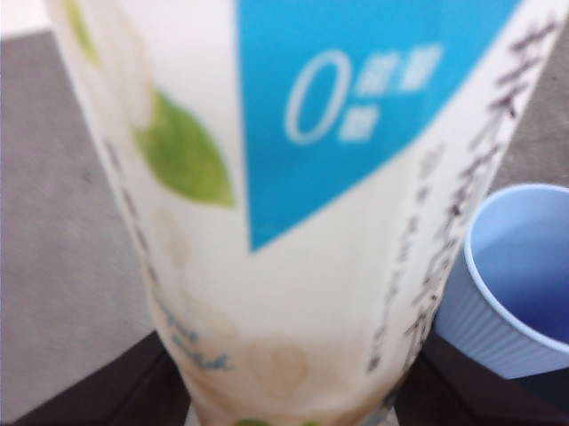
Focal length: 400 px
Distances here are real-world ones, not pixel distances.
**Question:** I'm wondering how far point (449, 252) is from point (508, 230). A rough figure will do. Tell me briefly.
**Answer:** Straight line: 18 centimeters.

**Question:** Is it point (64, 189) or point (111, 153) that's farther from the camera? Tell me briefly.
**Answer:** Point (64, 189), by depth.

**Question:** depth of point (10, 370)
A rough figure will do. Tell me briefly.
**Answer:** About 28 centimeters from the camera.

**Question:** What's the camera depth reading for point (432, 356)? A rough figure will do. Tell me briefly.
**Answer:** About 9 centimeters from the camera.

**Question:** Can you tell how much farther the camera is from point (121, 320) than from point (449, 252)? A rough figure will do. Tell me briefly.
**Answer:** 23 centimeters, approximately.

**Question:** What's the length of the vector from point (111, 153) to point (121, 320)? A rough figure will do. Answer in a sentence.
**Answer:** They're about 27 centimeters apart.

**Question:** Tell me the distance from the camera to point (508, 230). A rough figure will do. Answer in a sentence.
**Answer:** That's 22 centimeters.

**Question:** Give me the direct distance from point (10, 370) to point (64, 189). A rough figure will do. Tell me briefly.
**Answer:** 16 centimeters

